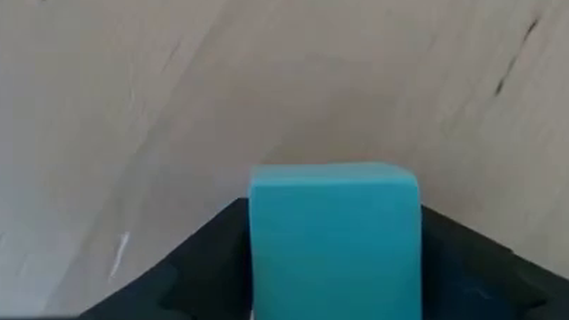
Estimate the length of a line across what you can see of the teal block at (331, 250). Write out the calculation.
Actual size ≈ 3.0 cm
Edges: (252, 251), (419, 249)
Apparent size = √((419 - 252)² + (251 - 249)²) = 167 px
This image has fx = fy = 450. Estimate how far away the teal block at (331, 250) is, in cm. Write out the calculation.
Distance = focal length × actual size / apparent size = 450 × 3.0 / 167 = 8.1 cm
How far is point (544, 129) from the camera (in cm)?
10.5
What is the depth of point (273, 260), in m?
0.081
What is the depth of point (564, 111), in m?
0.105
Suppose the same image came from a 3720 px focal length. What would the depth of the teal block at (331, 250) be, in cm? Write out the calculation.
Distance = focal length × actual size / apparent size = 3720 × 3.0 / 167 = 66.8 cm
